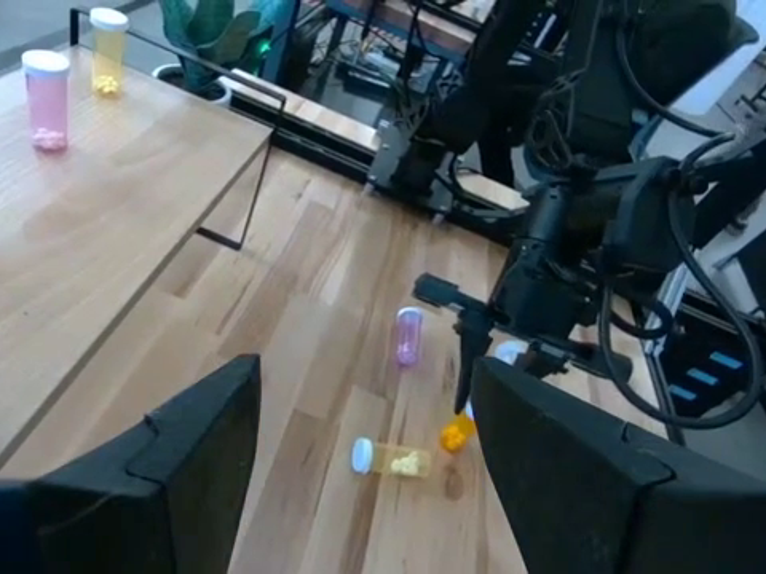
(1) Which way do you shift the gripper sideways to widen the gap between it and the white ribbed cap at pixel (43, 62)? Return JSON.
Solution: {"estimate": "right"}
(2) For the gripper to reach the white ribbed cap at pixel (43, 62), is the correct image-space direction down or up? Return JSON.
Solution: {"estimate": "up"}
